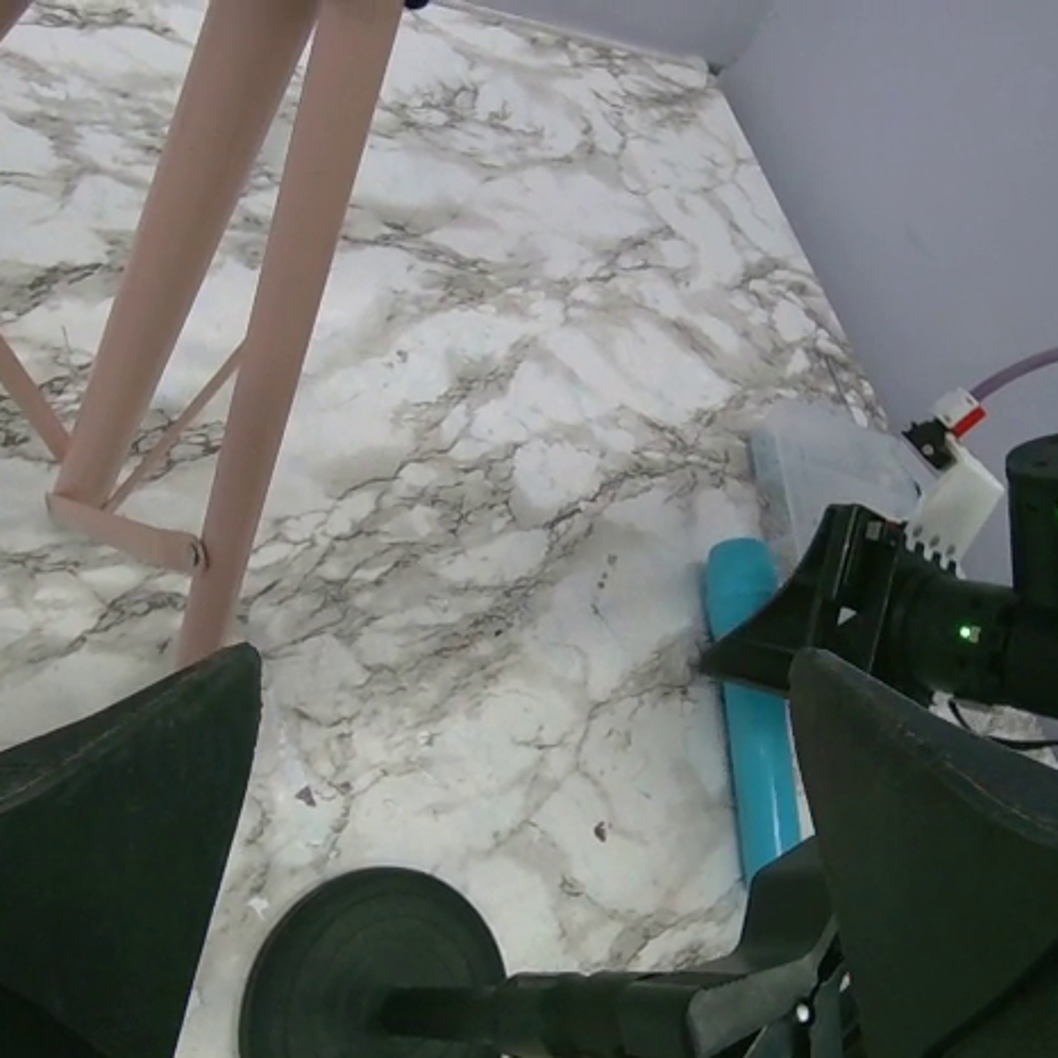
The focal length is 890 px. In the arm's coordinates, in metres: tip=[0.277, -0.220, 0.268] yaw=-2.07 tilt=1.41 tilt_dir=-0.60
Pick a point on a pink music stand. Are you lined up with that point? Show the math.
Pink music stand: at (250, 39)
Where the gripper would land if lowered vertically: (169, 879)
Offset right in the picture ≈ -0.066 m (measured in the arm's xy plane; from this camera angle, the point appears right of the landing spot)
Offset up in the picture ≈ 0.119 m
Picture right, in the arm's axes = (cos(yaw), sin(yaw)) = (cos(-2.07), sin(-2.07)) = (-0.479, -0.878)
Picture up, in the arm's axes = (-sin(yaw), cos(yaw)) = (0.878, -0.479)
Move = offset right * picture right + offset up * picture up = -0.066 * (-0.479, -0.878) + 0.119 * (0.878, -0.479) = (0.136, 0.001) m
New position = tip + move = (0.277, -0.220) + (0.136, 0.001) = (0.413, -0.219) m
Distance to move = sqrt(0.136^2 + 0.001^2) = 0.136 m
Lined up (within 0.02 m)? 0.136 >= 0.02, so no
